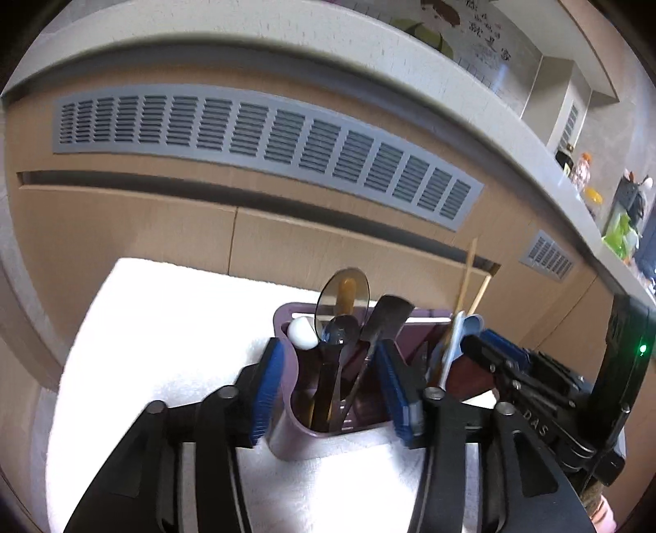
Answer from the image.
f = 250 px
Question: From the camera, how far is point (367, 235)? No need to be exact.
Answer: 32 cm.

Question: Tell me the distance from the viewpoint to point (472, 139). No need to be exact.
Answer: 23 cm.

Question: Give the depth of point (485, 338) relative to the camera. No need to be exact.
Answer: 19 cm.

